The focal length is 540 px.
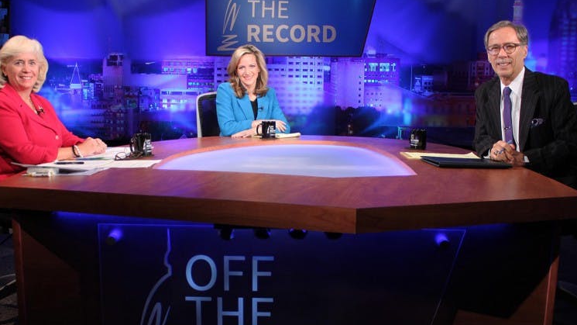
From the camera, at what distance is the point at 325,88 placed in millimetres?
5721

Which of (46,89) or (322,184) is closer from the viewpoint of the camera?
(322,184)

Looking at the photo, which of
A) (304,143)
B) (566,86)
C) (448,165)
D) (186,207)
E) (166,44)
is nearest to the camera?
(186,207)

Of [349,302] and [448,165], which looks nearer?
[349,302]

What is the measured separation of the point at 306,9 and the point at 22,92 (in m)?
3.31

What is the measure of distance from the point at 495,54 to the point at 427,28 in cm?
326

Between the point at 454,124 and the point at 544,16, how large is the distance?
1.38 meters

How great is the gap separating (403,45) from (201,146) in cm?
360

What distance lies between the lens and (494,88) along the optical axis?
2.65 metres

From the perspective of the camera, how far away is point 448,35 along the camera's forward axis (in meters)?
5.66

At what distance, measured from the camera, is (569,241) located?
3.76m

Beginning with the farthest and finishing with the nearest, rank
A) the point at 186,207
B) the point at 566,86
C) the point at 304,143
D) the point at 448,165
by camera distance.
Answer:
the point at 304,143 → the point at 566,86 → the point at 448,165 → the point at 186,207

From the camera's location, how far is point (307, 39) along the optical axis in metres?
5.23

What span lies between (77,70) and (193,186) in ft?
15.4

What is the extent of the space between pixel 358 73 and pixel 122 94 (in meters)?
2.51

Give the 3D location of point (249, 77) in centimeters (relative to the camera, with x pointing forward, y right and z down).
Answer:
(363, -26, -57)

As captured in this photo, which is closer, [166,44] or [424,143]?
[424,143]

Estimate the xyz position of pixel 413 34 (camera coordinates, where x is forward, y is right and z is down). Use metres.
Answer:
(5.66, 1.29, -1.32)

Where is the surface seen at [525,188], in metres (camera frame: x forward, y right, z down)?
(1.58, 0.68, 0.07)

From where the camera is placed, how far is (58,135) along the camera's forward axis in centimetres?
252

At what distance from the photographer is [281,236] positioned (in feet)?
4.99

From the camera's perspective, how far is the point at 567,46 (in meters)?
5.70

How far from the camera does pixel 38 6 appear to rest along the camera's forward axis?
18.2ft
